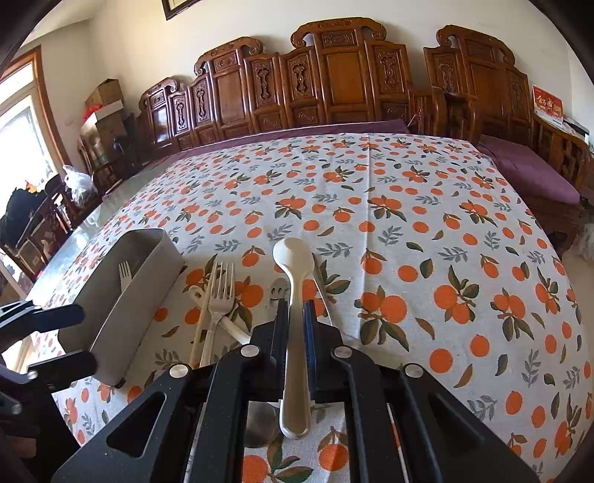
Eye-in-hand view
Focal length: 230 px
Could you check if pixel (406, 154) is closer to the camera than 0.2m?
(1) Yes
(2) No
(2) No
Say the depth of the white spoon seen at (294, 297).
(1) 0.194m
(2) 0.288m
(3) 0.087m
(4) 0.130m
(4) 0.130m
Let me know the depth of pixel (263, 436).
(1) 0.126m
(2) 0.197m
(3) 0.308m
(1) 0.126m
What's the camera depth reading for pixel (194, 151)?
(1) 1.302m
(2) 0.301m
(3) 2.705m
(4) 0.626m
(1) 1.302m
i need the depth for pixel (333, 399)
(1) 0.130m
(2) 0.066m
(2) 0.066m
